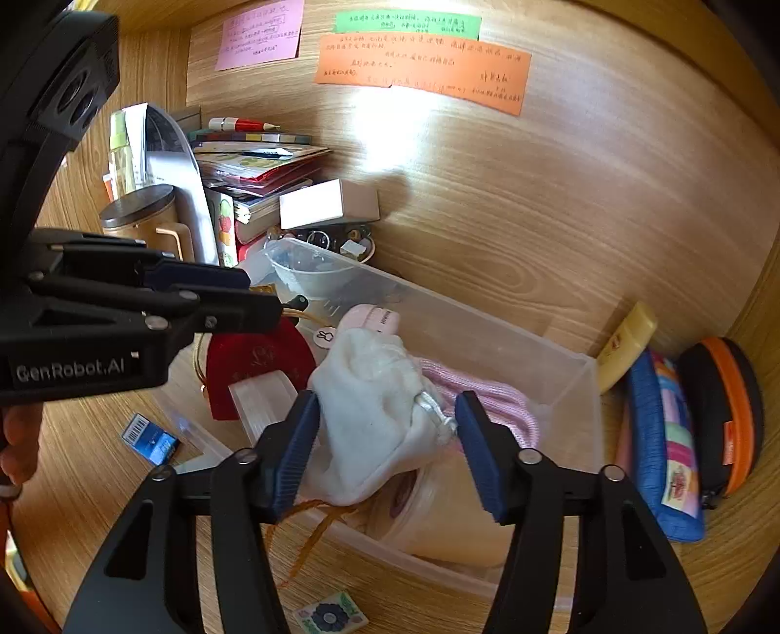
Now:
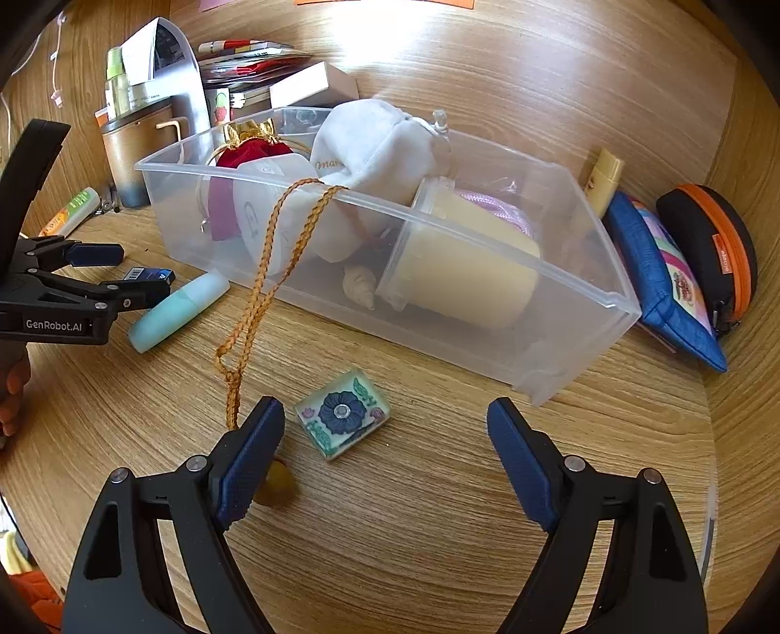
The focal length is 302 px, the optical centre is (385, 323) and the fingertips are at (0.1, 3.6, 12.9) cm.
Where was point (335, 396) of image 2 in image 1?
[325, 606]
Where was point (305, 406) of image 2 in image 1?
[301, 609]
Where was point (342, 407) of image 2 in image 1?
[330, 615]
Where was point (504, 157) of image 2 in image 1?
[528, 347]
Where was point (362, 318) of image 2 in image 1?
[356, 537]
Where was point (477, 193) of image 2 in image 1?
[492, 382]
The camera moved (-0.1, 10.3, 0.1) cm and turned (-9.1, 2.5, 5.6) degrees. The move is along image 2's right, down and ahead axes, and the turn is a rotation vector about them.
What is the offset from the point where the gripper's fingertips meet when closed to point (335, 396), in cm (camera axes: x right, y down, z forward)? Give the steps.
Match in image 1: (325, 606)
Lens distortion: too large to triangulate
Depth: about 12.2 cm
Right of the camera = (x - centre x) * depth / focal length = (335 - 385) * 12.2 / 302 = -2.0 cm
Down from the camera = (y - centre y) * depth / focal length = (396 - 323) * 12.2 / 302 = 2.9 cm
Offset = (right, down, depth) - fingertips = (-2.0, 2.9, 12.2) - (0.1, 3.6, 12.9) = (-2.1, -0.7, -0.7) cm
Would closing now pinch that exact spot? maybe
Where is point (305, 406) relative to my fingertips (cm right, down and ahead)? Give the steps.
Match in image 1: (301, 609)
Lens distortion: too large to triangulate
Depth: about 11.8 cm
Right of the camera: about -3.3 cm
Down from the camera: about 3.4 cm
Offset = (right, down, depth) - fingertips = (-3.3, 3.4, 11.8) - (0.1, 3.6, 12.9) = (-3.4, -0.2, -1.1) cm
Would closing now pinch that exact spot? maybe
